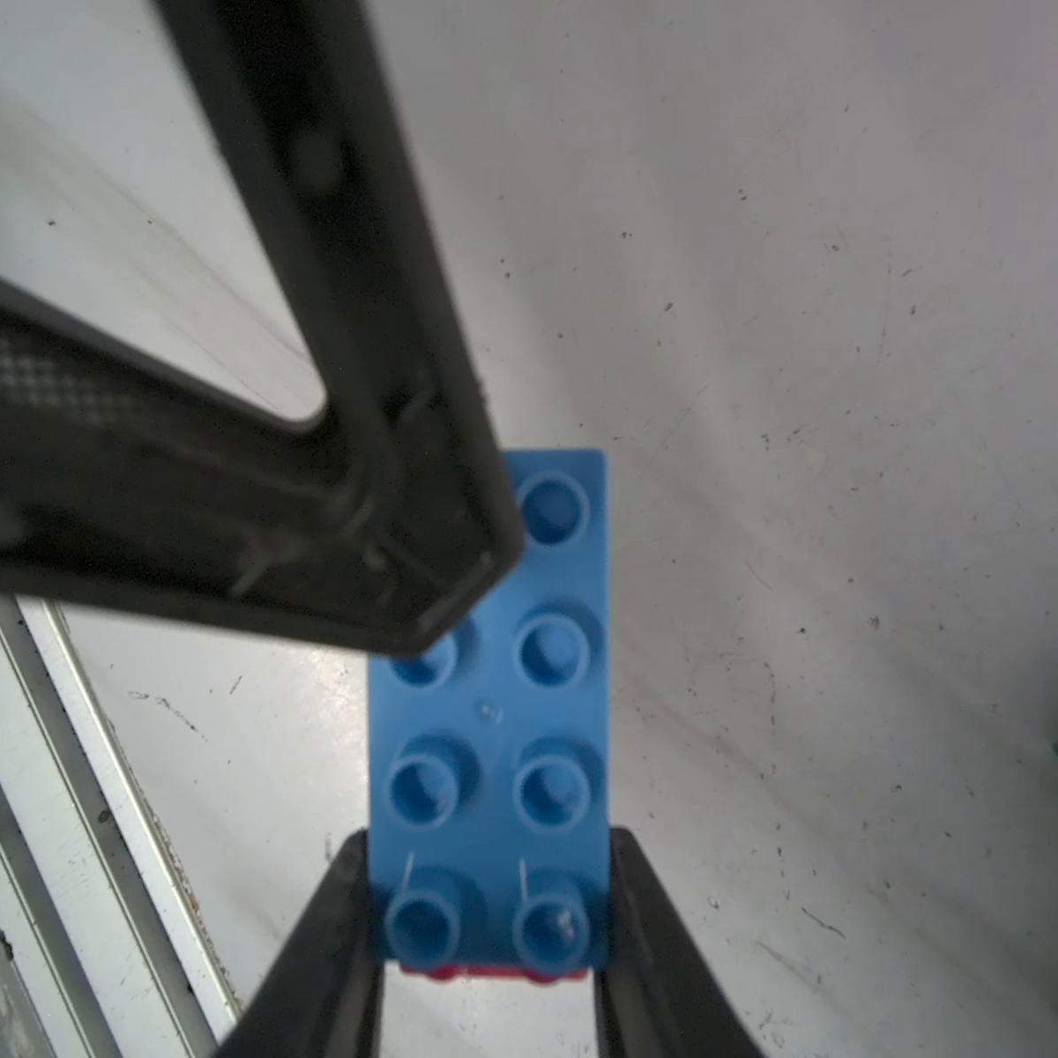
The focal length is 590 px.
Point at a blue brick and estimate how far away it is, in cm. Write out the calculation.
Position in the image: (488, 714)
Edges: (368, 712), (607, 712)
Size in pixels = 607 - 368 = 239 px
Real size ≈ 3.0 cm
Depth = focal length * real size / size in pixels = 590 * 3.0 / 239 = 7.4 cm
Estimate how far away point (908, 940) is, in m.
0.168
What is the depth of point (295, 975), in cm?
6.0
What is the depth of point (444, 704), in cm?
7.6
